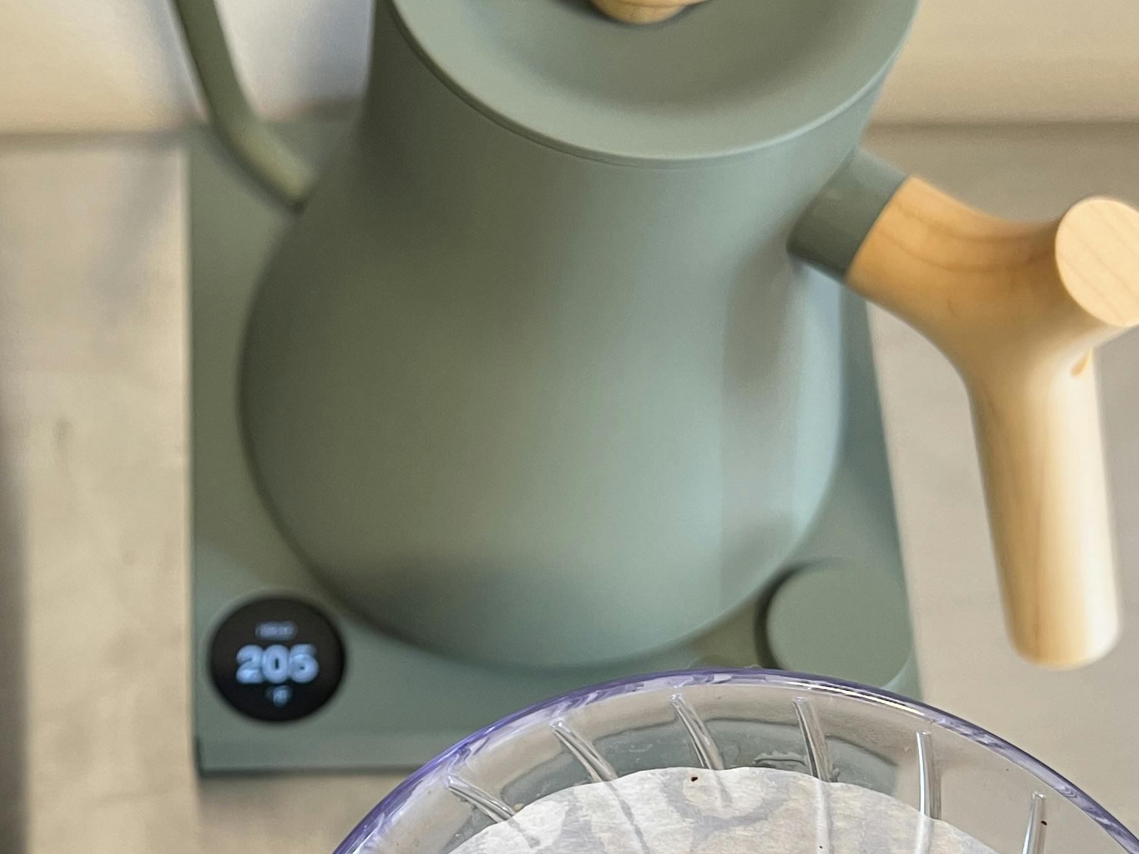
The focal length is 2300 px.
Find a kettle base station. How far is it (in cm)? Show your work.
Location: (428, 687)
Edge pixels: (193, 519), (907, 631)
Apparent size = sqrt((907 - 193)^2 + (631 - 519)^2) = 723 px
Real size ≈ 15.5 cm
Depth = focal length * real size / apparent size = 2300 * 15.5 / 723 = 49.3 cm
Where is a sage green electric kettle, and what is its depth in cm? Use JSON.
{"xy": [621, 205], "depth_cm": 37.3}
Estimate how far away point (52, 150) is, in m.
0.557
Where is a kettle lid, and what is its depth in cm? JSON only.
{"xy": [621, 50], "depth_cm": 37.2}
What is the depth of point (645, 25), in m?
0.374
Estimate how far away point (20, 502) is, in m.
0.530
